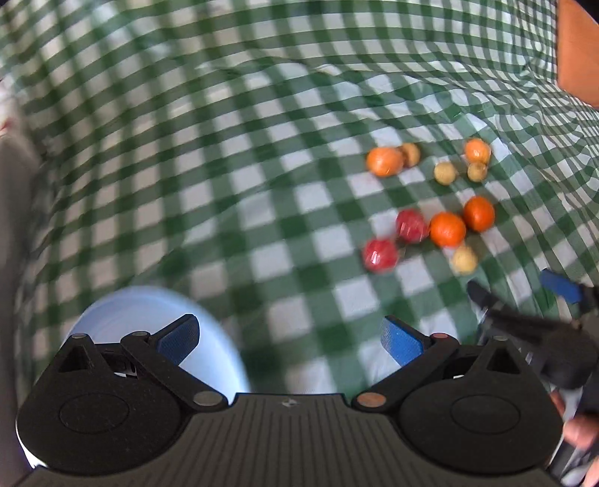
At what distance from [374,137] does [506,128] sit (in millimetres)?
259

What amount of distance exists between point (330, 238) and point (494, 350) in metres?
0.20

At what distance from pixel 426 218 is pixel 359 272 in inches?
3.96

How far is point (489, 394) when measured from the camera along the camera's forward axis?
52mm

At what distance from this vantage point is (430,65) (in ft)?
1.28

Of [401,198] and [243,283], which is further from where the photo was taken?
[401,198]

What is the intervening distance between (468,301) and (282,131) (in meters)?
0.29

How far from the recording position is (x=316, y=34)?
36.2 cm

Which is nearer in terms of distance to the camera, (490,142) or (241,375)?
(241,375)

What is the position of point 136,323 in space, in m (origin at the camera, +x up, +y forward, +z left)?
(-0.065, 0.215, 0.139)

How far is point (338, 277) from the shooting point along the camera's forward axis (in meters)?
0.24

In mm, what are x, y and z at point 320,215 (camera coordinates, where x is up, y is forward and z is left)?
(35, 275, -29)

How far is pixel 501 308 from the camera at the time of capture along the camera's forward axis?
5.74 inches

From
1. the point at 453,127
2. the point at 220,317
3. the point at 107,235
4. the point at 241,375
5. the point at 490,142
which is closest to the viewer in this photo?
the point at 241,375

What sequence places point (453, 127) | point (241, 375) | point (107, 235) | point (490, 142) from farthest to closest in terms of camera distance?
1. point (453, 127)
2. point (490, 142)
3. point (107, 235)
4. point (241, 375)

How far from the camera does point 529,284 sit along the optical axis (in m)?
0.22

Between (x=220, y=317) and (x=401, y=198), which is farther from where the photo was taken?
(x=401, y=198)

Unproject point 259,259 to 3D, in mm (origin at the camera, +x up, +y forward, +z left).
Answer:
(-8, 255, 30)

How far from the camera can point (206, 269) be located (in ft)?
0.82

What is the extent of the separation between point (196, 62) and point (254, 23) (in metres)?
0.12

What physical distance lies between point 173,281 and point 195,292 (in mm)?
25

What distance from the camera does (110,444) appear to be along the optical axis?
37mm

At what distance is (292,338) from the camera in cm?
21.8
